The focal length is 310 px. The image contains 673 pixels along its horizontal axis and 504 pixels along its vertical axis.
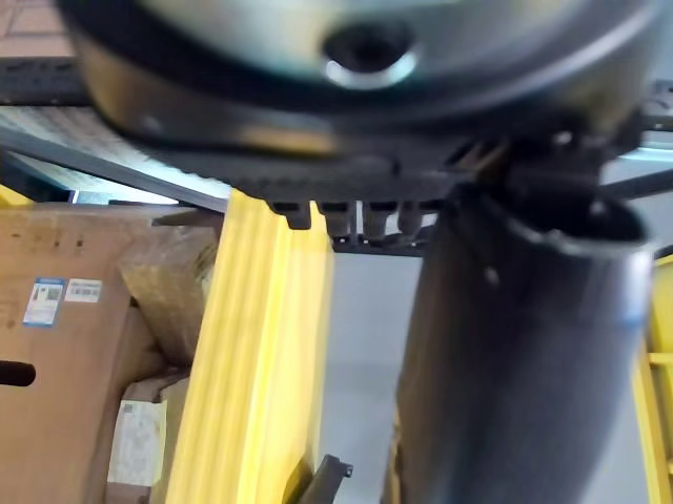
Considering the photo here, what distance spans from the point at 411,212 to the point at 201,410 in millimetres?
188

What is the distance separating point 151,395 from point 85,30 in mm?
484

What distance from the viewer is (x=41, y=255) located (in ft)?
1.441

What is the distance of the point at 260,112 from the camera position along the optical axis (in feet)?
0.160

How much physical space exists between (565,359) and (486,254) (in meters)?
0.019

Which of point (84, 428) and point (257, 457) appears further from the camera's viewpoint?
point (84, 428)

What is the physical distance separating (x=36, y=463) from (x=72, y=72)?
45.3 cm

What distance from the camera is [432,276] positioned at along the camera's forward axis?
60 millimetres

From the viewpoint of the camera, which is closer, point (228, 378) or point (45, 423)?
point (228, 378)

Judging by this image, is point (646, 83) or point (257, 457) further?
point (257, 457)

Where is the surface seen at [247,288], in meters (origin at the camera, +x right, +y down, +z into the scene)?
(-0.072, 0.011, 0.219)

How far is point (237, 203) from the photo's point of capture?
9.20 inches

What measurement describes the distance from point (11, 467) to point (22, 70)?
0.460 m

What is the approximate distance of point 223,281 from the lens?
0.722 ft

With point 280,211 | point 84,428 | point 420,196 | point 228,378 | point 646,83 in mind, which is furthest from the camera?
point 84,428

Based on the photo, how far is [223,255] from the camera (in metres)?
0.225

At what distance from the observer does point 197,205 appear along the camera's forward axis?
0.524m

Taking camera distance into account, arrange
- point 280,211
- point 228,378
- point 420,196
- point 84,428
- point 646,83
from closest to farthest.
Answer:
point 646,83, point 420,196, point 280,211, point 228,378, point 84,428

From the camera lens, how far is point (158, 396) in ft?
1.382

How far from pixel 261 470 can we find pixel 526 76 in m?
0.255

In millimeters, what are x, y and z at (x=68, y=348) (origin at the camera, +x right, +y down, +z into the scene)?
(-371, 98, 413)

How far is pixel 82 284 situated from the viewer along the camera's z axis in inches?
17.11

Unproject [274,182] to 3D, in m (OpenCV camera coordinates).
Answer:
(-0.016, -0.019, 0.065)
